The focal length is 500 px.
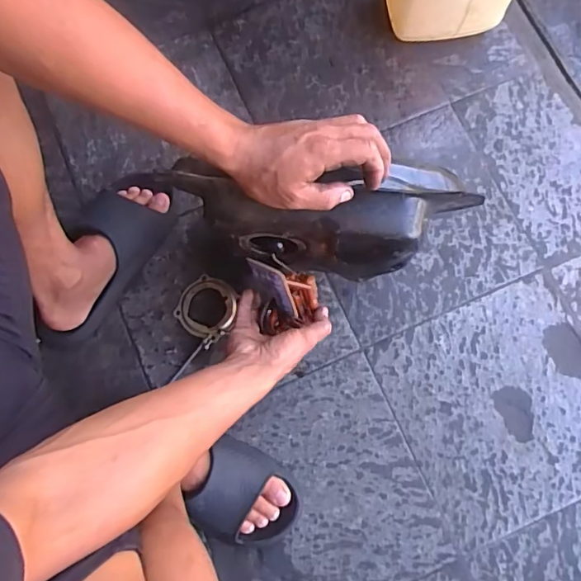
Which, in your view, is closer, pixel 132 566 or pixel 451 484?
pixel 132 566

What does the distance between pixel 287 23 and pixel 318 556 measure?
31.70 inches

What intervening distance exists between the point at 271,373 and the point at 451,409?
294 mm

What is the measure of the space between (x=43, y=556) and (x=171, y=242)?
488mm

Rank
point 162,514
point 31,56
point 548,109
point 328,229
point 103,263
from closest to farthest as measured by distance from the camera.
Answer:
point 31,56 → point 162,514 → point 328,229 → point 103,263 → point 548,109

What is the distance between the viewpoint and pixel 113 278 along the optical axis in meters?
0.702

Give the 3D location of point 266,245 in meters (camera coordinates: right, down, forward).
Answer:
(-0.027, -0.051, 0.572)

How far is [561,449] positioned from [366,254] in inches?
15.82

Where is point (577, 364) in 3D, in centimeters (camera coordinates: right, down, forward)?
(39.8, 10.2, 69.5)

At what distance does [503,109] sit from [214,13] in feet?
1.624

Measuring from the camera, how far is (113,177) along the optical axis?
2.544ft

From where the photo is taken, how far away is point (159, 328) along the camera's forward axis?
0.720 m

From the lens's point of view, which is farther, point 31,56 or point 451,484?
point 451,484

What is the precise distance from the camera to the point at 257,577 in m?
0.649

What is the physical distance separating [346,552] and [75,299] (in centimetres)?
48.6

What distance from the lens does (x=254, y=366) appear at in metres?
0.540

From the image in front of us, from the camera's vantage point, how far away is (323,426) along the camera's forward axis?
0.688 m

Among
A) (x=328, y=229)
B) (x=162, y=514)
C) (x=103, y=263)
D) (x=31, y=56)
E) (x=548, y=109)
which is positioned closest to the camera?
(x=31, y=56)

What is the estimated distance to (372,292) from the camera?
0.729 m

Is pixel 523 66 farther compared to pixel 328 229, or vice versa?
pixel 523 66

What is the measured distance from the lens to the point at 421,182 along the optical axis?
1.629ft

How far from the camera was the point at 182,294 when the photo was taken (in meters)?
0.729

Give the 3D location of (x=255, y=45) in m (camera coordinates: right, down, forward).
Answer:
(-0.057, -0.398, 0.815)
